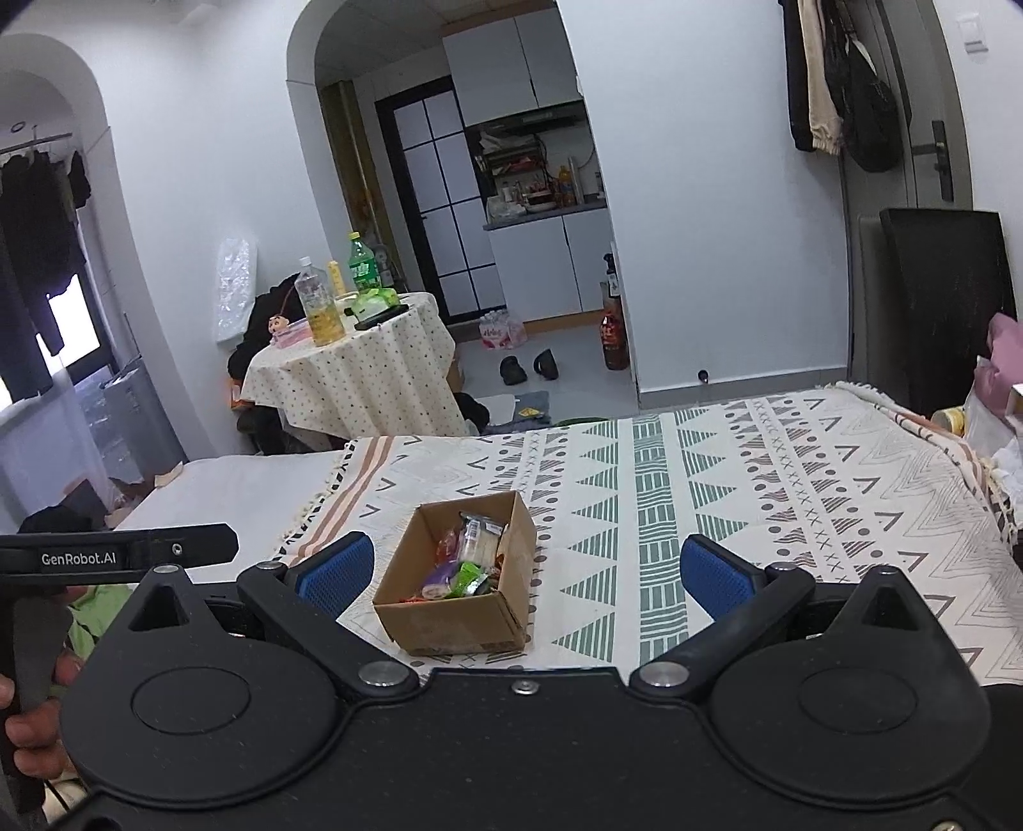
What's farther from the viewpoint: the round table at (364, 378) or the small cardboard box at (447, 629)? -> I think the round table.
